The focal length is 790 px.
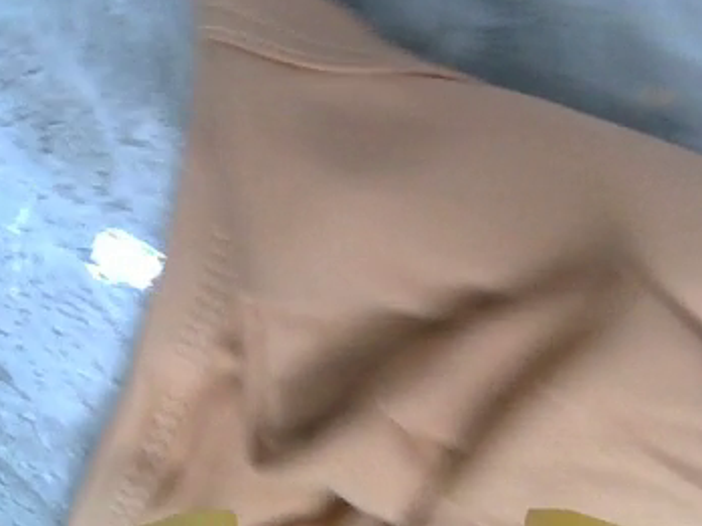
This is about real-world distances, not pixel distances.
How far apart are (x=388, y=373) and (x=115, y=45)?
0.220 feet

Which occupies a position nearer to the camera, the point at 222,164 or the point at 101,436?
the point at 222,164

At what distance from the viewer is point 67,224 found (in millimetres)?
131

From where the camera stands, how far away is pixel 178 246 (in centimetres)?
13.2

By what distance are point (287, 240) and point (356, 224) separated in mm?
11

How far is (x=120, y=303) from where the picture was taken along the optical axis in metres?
0.14

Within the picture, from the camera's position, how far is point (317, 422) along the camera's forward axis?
0.14 meters

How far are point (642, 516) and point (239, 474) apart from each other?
0.242 ft

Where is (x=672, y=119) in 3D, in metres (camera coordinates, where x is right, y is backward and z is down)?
(0.048, -0.116, -0.021)

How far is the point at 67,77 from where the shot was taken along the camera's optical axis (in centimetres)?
12.0

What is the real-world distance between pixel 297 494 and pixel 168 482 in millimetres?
27

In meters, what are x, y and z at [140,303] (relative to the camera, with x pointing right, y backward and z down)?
(-0.036, -0.137, 0.007)

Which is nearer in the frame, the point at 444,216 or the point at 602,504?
the point at 444,216

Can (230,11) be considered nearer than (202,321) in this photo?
Yes

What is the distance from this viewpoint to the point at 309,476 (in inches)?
5.55

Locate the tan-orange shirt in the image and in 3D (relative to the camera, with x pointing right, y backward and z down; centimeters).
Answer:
(521, 297), at (2.7, -12.6, 0.5)

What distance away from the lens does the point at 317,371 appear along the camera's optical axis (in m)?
0.13

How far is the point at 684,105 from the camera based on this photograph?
115mm
